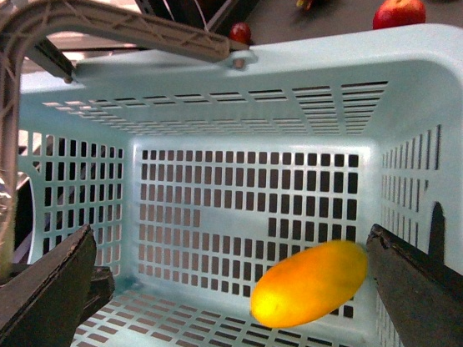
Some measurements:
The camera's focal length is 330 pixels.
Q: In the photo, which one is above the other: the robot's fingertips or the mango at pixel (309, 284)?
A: the robot's fingertips
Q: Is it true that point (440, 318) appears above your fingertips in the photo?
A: no
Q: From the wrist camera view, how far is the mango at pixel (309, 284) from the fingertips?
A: approx. 261 mm
